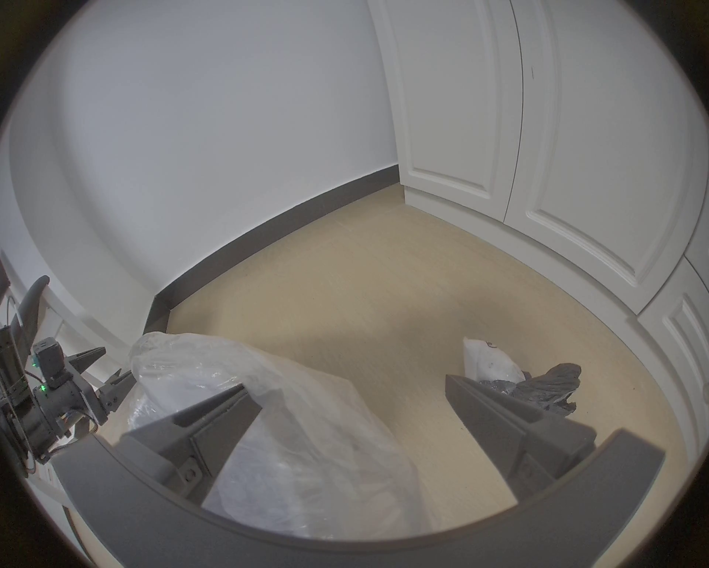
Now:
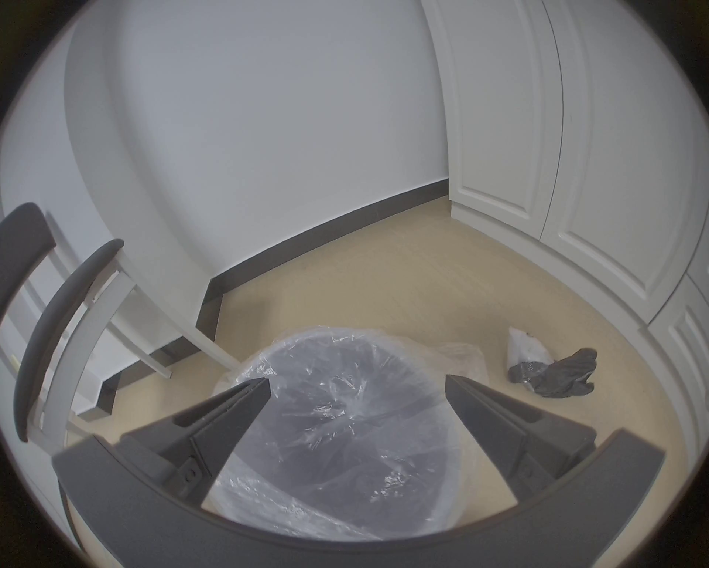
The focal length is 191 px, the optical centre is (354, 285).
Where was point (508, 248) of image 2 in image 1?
[468, 234]
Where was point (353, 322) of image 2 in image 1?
[289, 335]
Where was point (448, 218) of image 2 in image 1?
[401, 205]
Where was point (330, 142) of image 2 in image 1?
[262, 132]
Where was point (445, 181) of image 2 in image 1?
[396, 166]
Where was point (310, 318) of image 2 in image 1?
[247, 332]
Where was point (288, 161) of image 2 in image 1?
[218, 159]
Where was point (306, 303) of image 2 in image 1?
[244, 315]
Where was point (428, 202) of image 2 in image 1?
[381, 189]
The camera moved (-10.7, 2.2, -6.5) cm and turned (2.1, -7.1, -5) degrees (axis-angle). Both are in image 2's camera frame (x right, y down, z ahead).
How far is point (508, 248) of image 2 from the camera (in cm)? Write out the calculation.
Same point in image 1: (468, 234)
Lens distortion: too large to triangulate
Estimated depth ≈ 55.0 cm
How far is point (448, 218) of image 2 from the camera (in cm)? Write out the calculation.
Same point in image 1: (401, 205)
Lens distortion: too large to triangulate
Estimated depth ≈ 76.6 cm
